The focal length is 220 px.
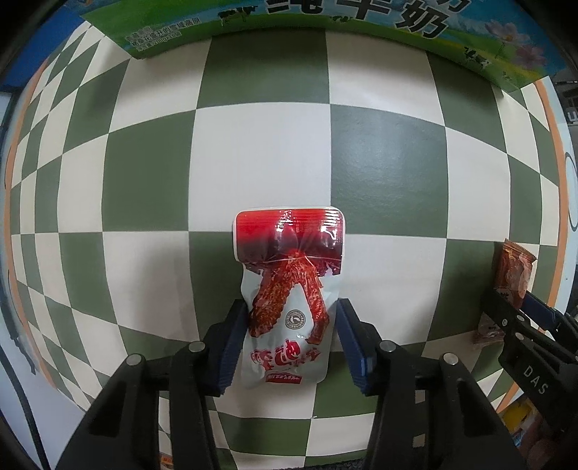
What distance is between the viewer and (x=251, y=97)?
4.53 inches

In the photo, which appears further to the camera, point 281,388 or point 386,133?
point 281,388

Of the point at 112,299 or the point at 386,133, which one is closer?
the point at 386,133

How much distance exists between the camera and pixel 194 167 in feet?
0.405

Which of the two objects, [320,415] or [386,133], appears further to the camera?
[320,415]

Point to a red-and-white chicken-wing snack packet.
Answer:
(289,235)

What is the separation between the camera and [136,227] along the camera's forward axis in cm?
13.1

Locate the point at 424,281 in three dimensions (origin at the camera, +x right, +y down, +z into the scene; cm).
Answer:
(9.4, 2.5, 13.4)

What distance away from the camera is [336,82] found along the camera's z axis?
0.372 feet

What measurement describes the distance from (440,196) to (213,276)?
16.4 centimetres

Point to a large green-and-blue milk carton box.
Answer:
(324, 22)

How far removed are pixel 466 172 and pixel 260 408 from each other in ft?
0.846

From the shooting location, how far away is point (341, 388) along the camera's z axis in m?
0.150

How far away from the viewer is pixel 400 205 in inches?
5.05

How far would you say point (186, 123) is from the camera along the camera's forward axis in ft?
0.388

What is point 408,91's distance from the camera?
113mm

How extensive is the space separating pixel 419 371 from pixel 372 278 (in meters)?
0.075

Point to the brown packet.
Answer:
[512,267]

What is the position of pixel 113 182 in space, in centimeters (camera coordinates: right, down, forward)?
(-13.8, -5.0, 12.7)

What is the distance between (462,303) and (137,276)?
257 mm
